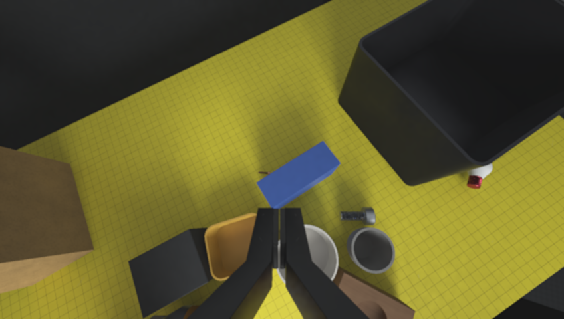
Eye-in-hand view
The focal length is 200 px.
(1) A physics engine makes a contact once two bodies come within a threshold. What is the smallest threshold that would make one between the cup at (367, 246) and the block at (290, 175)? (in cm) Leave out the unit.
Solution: 7
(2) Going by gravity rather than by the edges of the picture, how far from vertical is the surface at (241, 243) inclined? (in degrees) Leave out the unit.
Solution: 90
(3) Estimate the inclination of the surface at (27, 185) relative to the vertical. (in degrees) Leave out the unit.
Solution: 0
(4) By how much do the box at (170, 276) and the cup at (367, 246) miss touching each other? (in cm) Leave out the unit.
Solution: 16
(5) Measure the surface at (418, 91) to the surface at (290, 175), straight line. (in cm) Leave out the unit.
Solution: 26
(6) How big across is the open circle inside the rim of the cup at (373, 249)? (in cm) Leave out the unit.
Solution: 4
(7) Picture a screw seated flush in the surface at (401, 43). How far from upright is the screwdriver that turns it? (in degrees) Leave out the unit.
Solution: 90
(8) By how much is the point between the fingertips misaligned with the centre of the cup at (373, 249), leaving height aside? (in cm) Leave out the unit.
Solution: 10
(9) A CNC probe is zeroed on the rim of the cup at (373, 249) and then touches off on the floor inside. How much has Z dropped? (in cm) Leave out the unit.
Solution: 4
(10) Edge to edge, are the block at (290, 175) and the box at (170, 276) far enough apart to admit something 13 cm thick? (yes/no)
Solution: no
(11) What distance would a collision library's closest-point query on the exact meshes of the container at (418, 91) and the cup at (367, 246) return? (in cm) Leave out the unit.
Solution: 8
